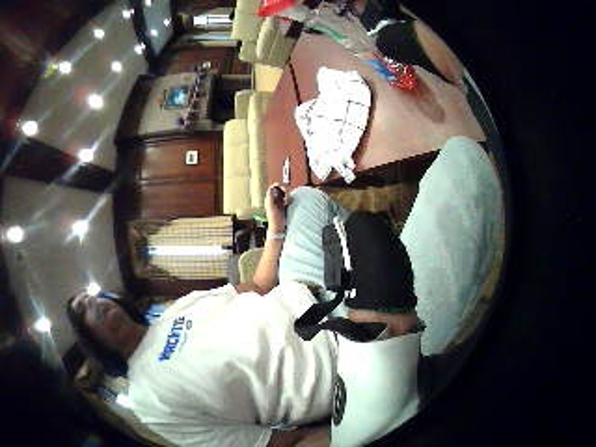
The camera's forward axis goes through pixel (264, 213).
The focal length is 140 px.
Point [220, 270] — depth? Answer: 3.070 m
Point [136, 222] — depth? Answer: 2.571 m
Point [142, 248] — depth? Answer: 2.622 m
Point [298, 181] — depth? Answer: 0.626 m
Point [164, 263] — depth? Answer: 2.770 m
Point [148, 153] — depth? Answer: 2.568 m
